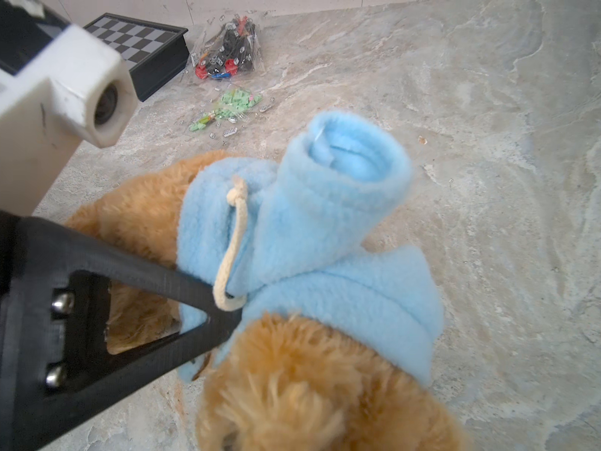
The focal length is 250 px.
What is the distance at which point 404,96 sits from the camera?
33.0 cm

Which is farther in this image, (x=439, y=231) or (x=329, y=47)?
(x=329, y=47)

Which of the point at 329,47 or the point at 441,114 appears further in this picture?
the point at 329,47

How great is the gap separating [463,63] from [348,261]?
0.37 metres

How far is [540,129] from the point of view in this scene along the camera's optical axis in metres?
0.29

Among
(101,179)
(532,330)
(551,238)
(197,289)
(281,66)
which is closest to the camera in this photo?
(197,289)

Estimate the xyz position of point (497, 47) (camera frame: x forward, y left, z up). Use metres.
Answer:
(0.365, -0.234, 0.202)

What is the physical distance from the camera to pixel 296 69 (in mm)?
380

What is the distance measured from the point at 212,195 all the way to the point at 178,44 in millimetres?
426

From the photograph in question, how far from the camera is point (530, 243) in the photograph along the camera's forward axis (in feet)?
0.73

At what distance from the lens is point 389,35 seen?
1.325 feet

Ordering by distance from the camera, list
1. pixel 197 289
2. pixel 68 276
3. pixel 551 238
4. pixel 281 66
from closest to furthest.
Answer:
1. pixel 68 276
2. pixel 197 289
3. pixel 551 238
4. pixel 281 66

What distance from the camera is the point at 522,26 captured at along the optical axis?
0.38 metres

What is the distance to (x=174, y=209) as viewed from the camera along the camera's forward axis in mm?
103

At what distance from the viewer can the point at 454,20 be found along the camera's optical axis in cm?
40.8

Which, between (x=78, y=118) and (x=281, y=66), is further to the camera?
(x=281, y=66)

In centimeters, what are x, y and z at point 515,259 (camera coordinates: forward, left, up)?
(21.7, -16.0, -2.5)

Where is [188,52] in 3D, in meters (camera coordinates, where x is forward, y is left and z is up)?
(0.413, 0.189, 0.267)

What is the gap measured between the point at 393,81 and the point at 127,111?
0.32 m

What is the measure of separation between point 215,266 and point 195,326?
0.99 inches

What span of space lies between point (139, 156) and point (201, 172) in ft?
0.89

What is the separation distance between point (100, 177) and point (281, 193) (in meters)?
0.33

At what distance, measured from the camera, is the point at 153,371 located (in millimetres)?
81
